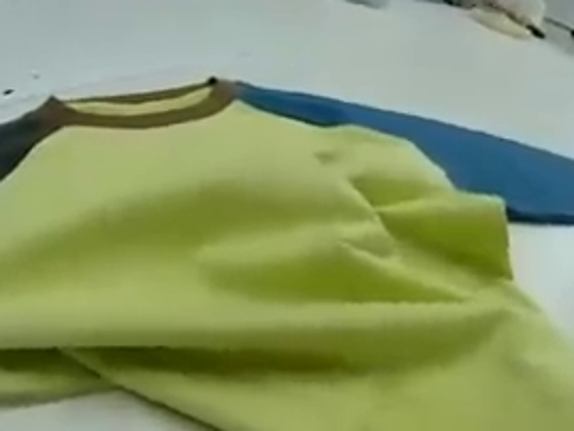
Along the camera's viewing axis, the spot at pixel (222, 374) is 13.4 cm out.
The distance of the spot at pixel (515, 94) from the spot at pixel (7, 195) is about 56.1 cm.
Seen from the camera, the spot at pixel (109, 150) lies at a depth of 22.7 cm.
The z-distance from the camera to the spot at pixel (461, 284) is 18.5 cm.
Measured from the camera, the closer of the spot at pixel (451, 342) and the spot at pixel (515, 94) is the spot at pixel (451, 342).
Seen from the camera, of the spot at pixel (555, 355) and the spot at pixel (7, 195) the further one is the spot at pixel (7, 195).
